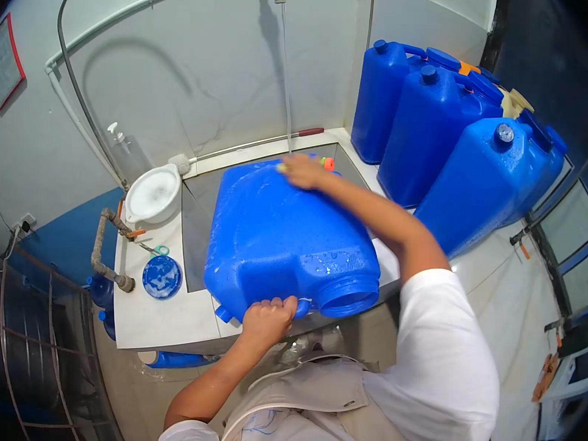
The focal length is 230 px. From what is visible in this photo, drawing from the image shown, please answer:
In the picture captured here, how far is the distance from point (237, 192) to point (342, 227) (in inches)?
9.96

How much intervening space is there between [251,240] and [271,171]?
20.2 cm

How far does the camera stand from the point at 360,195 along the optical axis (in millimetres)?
355

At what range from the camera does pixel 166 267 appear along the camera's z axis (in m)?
0.528

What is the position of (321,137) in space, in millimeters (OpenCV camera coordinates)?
(106, -312, 815)

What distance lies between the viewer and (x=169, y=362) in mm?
850

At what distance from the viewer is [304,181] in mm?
447

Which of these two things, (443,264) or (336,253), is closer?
(443,264)

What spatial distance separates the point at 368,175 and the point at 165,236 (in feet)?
2.242

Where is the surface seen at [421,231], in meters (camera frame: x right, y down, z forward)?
(0.166, 0.015, 0.262)

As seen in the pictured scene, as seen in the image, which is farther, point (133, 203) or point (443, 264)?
point (133, 203)

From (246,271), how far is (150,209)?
424 millimetres

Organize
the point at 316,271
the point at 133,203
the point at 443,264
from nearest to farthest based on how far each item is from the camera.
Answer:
the point at 443,264
the point at 316,271
the point at 133,203

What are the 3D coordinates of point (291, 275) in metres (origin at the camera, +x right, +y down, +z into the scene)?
(-0.004, 0.094, 0.380)

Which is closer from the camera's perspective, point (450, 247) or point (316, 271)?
point (316, 271)

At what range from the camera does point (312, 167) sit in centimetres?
45.4

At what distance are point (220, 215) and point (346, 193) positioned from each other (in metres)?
0.266

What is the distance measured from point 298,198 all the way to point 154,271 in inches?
17.08

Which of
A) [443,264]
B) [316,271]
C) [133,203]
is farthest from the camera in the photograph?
[133,203]

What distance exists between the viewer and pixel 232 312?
0.389 meters

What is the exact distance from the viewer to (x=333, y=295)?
368 millimetres

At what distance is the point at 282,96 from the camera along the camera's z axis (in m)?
0.689

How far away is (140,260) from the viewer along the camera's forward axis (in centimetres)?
55.9
